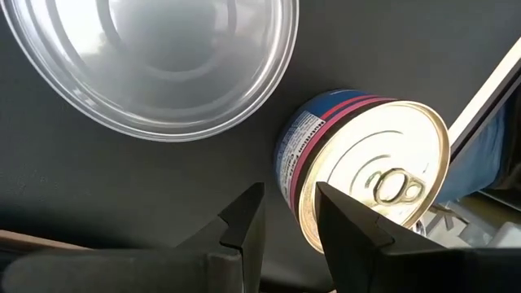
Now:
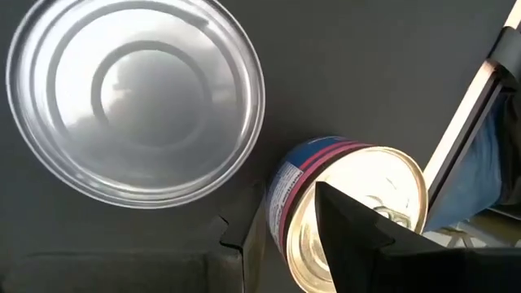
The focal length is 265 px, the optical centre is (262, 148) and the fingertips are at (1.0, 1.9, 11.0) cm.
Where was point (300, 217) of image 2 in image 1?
[317, 170]
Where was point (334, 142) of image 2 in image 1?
[360, 95]
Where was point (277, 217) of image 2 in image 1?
[290, 167]
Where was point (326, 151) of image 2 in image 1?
[352, 102]
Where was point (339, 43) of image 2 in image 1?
out of view
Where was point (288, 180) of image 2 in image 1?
[307, 129]
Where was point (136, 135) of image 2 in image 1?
[146, 57]
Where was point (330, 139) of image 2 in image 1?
[355, 92]
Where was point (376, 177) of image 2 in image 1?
[401, 136]
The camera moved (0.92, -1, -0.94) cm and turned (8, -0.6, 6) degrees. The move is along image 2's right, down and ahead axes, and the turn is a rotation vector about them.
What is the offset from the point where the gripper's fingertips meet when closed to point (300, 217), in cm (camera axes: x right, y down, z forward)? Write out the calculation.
Same point in image 1: (317, 170)
Lens distortion: small
Corrected for the turn = (317, 170) rotated by (-8, 0.6, -6) degrees = (325, 202)
Shift in x = 325 − 300 = 25 px
Pixels from centre = 325 − 262 = 63 px
Depth = (focal length × move right − pixels from centre × move ahead) / shift = (265 × 0.92 − 63 × (-0.94)) / 25 = (243.8 − (-59.22)) / 25 = 303.02 / 25 = 12.1 cm
Right of the camera = (x − centre x) × depth / focal length = (300 − 262) × 12.1 / 265 = 1.7 cm
Down from the camera = (y − centre y) × depth / focal length = (217 − 148) × 12.1 / 265 = 3.2 cm
From the fingertips = (right, down, depth) − fingertips = (1.7, 3.2, 12.1) − (1.0, 1.9, 11.0) = (0.7, 1.3, 1.1) cm
If I closed now, would that point be between the fingertips? maybe
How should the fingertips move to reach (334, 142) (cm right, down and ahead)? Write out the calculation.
Same point in image 1: (360, 95)
Lens distortion: small
Corrected for the turn = (360, 95) rotated by (-8, 0.6, -6) degrees = (357, 123)
Shift in x = 357 − 334 = 23 px
Pixels from centre = 357 − 262 = 95 px
Depth = (focal length × move right − pixels from centre × move ahead) / shift = (265 × 0.92 − 95 × (-0.94)) / 23 = (243.8 − (-89.3)) / 23 = 333.1 / 23 = 14.5 cm
Right of the camera = (x − centre x) × depth / focal length = (334 − 262) × 14.5 / 265 = 3.9 cm
Down from the camera = (y − centre y) × depth / focal length = (142 − 148) × 14.5 / 265 = -0.3 cm
From the fingertips = (right, down, depth) − fingertips = (3.9, -0.3, 14.5) − (1.0, 1.9, 11.0) = (2.9, -2.2, 3.5) cm
If I closed now, would that point be between the fingertips? no
